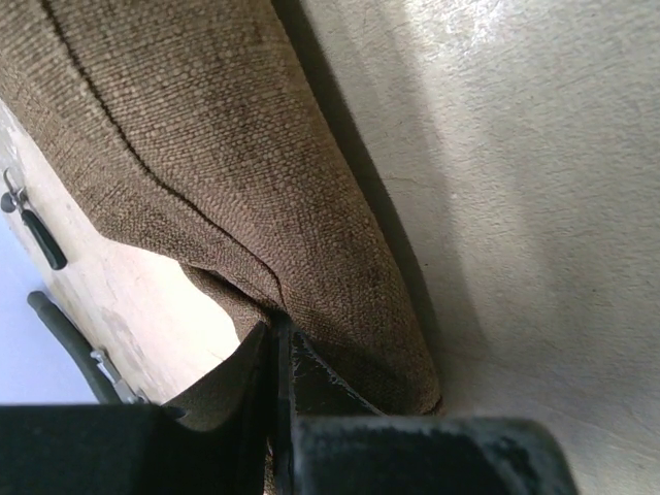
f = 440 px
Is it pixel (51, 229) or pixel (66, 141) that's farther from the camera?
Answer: Pixel (51, 229).
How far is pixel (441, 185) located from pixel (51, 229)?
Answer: 380 mm.
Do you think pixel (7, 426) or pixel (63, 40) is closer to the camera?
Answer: Pixel (7, 426).
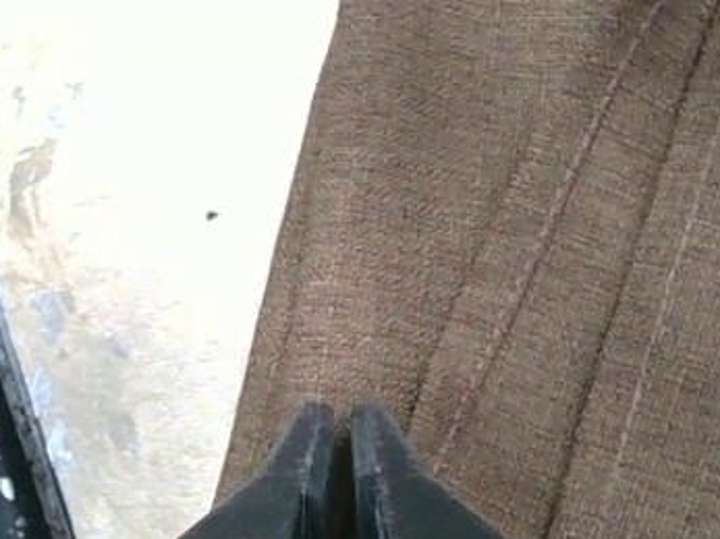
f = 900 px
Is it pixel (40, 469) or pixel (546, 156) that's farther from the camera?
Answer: Pixel (40, 469).
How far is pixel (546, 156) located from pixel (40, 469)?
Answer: 124 mm.
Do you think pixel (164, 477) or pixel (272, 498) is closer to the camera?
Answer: Pixel (272, 498).
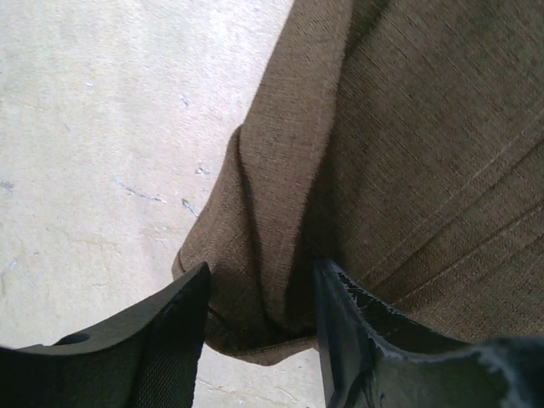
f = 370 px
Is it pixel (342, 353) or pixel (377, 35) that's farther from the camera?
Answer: Pixel (377, 35).
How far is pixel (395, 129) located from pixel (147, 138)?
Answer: 128 mm.
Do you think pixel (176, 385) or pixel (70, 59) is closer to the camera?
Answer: Pixel (176, 385).
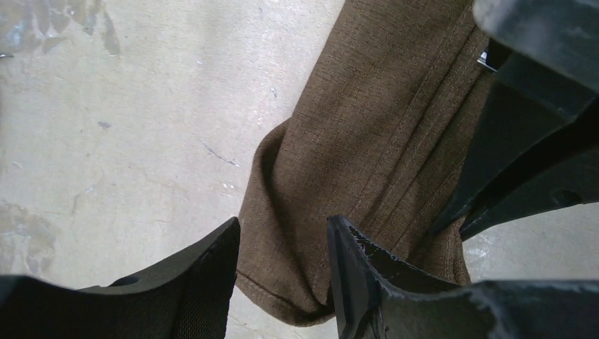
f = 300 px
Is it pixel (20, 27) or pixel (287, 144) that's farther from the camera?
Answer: Pixel (20, 27).
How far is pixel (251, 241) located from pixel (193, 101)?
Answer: 107 mm.
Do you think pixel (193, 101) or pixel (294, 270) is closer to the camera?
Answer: Pixel (294, 270).
